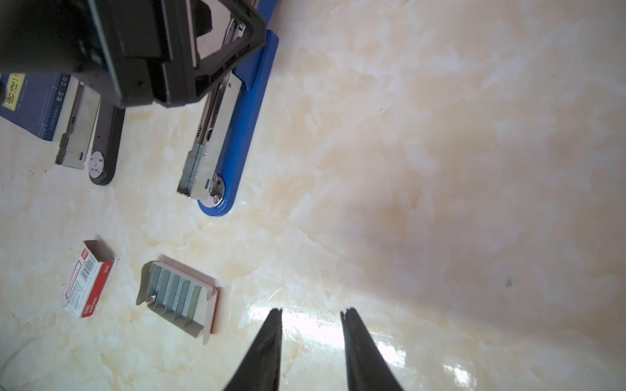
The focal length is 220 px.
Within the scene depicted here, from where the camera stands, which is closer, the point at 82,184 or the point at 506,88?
the point at 506,88

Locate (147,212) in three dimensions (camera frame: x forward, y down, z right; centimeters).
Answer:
(22.6, 1.6, -16.9)

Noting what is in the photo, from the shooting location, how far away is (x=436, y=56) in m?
0.141

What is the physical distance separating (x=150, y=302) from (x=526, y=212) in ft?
0.973

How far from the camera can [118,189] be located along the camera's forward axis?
245mm

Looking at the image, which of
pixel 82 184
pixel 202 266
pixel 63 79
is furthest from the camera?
pixel 63 79

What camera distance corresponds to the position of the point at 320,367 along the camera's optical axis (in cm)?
15.3

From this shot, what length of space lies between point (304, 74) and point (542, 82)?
0.147 m

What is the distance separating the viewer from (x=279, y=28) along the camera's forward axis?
0.604 feet

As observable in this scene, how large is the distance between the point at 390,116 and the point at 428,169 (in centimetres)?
4.2

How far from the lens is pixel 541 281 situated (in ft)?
0.379

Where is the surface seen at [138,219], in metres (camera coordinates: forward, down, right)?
(0.230, 0.023, -0.181)

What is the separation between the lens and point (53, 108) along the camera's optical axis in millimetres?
297

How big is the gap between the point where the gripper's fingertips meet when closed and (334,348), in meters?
0.075

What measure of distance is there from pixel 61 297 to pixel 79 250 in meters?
0.063

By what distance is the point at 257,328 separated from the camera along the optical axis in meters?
0.172

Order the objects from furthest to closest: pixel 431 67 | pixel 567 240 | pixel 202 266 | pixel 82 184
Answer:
1. pixel 82 184
2. pixel 202 266
3. pixel 431 67
4. pixel 567 240

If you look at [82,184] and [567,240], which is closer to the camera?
[567,240]

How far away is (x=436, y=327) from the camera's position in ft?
0.428

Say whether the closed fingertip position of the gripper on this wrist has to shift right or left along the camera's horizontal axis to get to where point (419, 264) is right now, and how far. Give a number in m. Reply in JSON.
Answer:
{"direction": "right", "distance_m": 0.068}

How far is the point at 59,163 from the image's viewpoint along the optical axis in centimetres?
21.9

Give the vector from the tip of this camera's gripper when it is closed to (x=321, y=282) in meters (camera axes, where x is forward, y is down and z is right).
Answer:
(0.063, 0.007, 0.008)

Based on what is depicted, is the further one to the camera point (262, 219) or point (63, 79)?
point (63, 79)

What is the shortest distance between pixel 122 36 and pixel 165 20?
1.7 cm

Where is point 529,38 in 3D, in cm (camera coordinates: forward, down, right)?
(12.5, -8.4, 12.4)

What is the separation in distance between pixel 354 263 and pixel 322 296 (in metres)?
0.032

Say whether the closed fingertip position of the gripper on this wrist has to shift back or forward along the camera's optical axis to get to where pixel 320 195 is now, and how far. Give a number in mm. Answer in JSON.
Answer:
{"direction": "forward", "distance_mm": 67}
